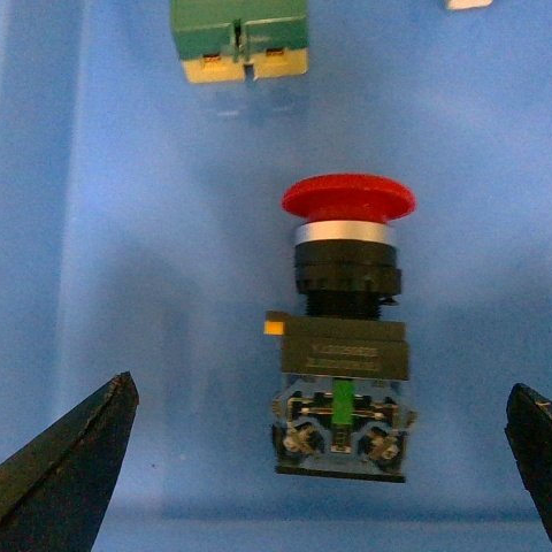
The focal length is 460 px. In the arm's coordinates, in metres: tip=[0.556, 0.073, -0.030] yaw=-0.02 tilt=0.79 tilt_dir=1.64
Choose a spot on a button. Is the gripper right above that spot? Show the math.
Button: at (344, 334)
Where the gripper would land: (311, 381)
Error right in the image ≈ 0.009 m
Error up in the image ≈ 0.012 m
Image right, in the arm's axes = (cos(yaw), sin(yaw)) = (cos(-0.02), sin(-0.02)) = (1.000, -0.020)
Image up, in the arm's axes = (-sin(yaw), cos(yaw)) = (0.020, 1.000)
Move = error right × image right + error up × image up = 0.009 × (1.000, -0.020) + 0.012 × (0.020, 1.000) = (0.009, 0.012) m
Target = tip + move = (0.556, 0.073) + (0.009, 0.012) = (0.565, 0.085) m
Distance to move = √(0.009² + 0.012²) = 0.015 m
Lined up (within 0.02 m)? 0.015 < 0.02, so yes
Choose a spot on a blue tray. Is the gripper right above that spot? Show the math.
Blue tray: at (44, 289)
Where the gripper would land: (311, 381)
Error right in the image ≈ -0.086 m
Error up in the image ≈ 0.029 m
Image right, in the arm's axes = (cos(yaw), sin(yaw)) = (cos(-0.02), sin(-0.02)) = (1.000, -0.020)
Image up, in the arm's axes = (-sin(yaw), cos(yaw)) = (0.020, 1.000)
Move = error right × image right + error up × image up = -0.086 × (1.000, -0.020) + 0.029 × (0.020, 1.000) = (-0.085, 0.031) m
Target = tip + move = (0.556, 0.073) + (-0.085, 0.031) = (0.471, 0.104) m
Distance to move = √((-0.085)² + 0.031²) = 0.090 m
Lined up (within 0.02 m)? 0.090 ≥ 0.02, so no
